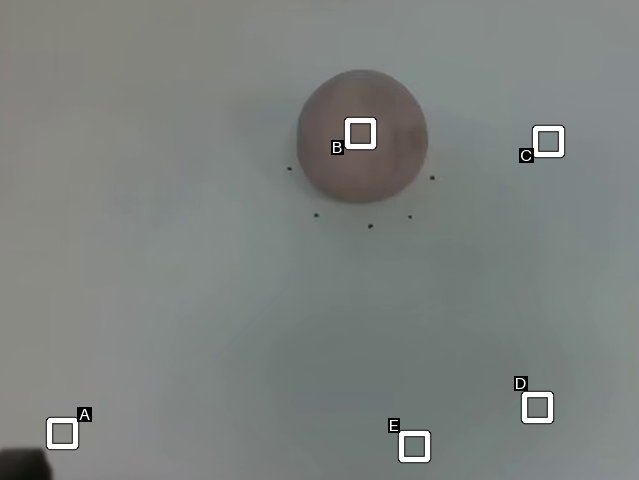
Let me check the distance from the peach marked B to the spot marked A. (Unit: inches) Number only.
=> 7.5
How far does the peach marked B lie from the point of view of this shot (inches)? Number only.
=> 18.8
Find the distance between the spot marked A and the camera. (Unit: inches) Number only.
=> 16.8
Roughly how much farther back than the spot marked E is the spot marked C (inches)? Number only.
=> 4.9
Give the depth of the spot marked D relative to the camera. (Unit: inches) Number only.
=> 16.5
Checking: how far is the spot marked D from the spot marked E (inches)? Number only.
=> 2.2
